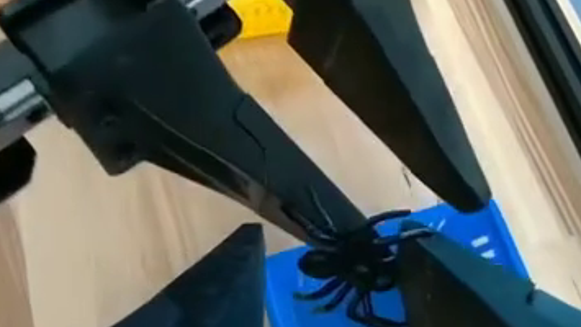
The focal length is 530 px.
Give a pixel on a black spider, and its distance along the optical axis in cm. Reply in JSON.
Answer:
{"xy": [354, 273], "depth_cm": 12.0}

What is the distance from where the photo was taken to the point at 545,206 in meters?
0.306

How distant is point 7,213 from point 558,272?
11.88 inches

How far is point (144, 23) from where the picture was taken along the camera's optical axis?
10.7cm

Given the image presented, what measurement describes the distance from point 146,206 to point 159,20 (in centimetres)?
19.8

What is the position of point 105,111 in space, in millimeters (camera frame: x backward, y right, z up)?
(-113, -39, 11)

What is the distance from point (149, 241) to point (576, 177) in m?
0.248

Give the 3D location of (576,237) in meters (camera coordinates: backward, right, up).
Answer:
(-0.301, 0.162, -0.042)

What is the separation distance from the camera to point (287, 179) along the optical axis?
113mm

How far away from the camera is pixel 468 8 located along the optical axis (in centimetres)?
34.9

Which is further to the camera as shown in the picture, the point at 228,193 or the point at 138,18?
the point at 228,193

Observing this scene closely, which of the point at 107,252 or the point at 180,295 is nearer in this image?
the point at 180,295

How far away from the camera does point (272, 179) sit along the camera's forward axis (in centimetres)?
11.2

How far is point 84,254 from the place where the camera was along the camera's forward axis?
28.0 cm

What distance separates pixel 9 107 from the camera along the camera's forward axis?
11.3cm

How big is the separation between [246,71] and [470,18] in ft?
0.497

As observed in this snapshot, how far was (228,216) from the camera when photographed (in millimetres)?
292

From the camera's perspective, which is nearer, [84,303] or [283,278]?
[283,278]
